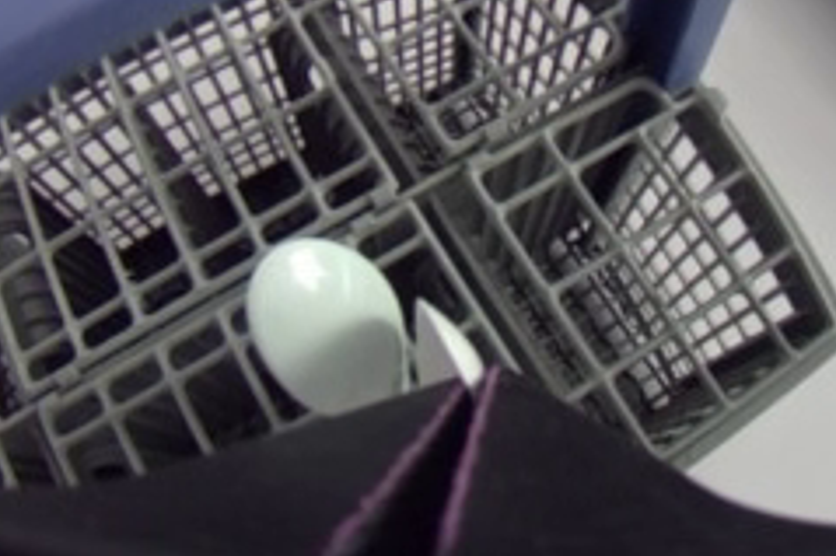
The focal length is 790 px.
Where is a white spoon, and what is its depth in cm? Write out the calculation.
Position in the image: (327, 323)
Edges: (263, 357), (395, 292)
Span in the image = sqrt((395 - 263)**2 + (357 - 292)**2) = 147 px
Actual span ~ 2.2 cm
Depth = focal length * actual span / span in the image = 790 * 2.2 / 147 = 11.8 cm
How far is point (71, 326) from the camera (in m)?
0.138
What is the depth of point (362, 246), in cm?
14.9
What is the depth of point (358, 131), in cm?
16.0
